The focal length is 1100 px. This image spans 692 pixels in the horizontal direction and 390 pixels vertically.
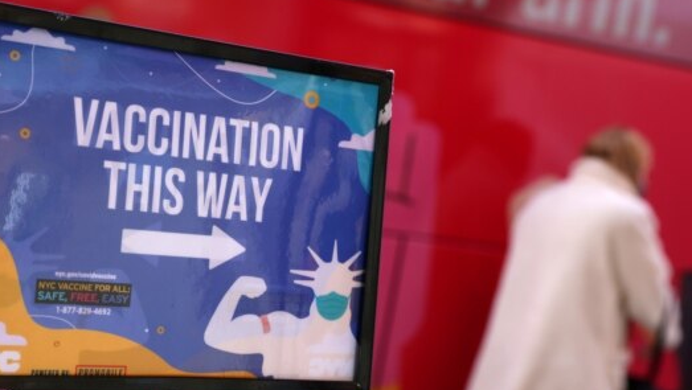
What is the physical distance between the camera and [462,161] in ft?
9.98

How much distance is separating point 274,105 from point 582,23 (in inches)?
84.8

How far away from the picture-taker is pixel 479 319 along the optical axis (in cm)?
310

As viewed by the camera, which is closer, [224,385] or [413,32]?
[224,385]

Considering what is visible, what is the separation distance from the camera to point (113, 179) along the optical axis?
3.48 feet

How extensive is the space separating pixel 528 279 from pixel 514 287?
0.05 m

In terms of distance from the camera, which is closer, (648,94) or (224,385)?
(224,385)

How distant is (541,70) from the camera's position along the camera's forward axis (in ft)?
10.2

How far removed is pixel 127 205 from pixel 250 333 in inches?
7.1

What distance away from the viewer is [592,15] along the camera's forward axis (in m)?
3.13

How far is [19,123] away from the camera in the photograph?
102 cm

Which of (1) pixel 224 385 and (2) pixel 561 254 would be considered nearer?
(1) pixel 224 385

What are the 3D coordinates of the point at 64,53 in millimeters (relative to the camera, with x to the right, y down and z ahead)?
(-267, -134, 1039)

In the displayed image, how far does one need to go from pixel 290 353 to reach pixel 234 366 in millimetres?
60

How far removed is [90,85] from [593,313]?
1897 millimetres

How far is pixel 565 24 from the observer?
3.10 meters

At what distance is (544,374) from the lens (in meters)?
2.70

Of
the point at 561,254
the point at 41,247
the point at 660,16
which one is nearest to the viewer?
the point at 41,247

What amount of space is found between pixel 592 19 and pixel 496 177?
0.53 metres

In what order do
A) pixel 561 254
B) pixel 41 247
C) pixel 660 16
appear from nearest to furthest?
pixel 41 247, pixel 561 254, pixel 660 16

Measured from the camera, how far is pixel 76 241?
1.04 meters

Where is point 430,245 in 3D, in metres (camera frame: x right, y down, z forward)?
(0.23, 0.14, 2.98)

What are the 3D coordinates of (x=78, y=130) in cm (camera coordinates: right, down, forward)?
(-25, -6, 104)
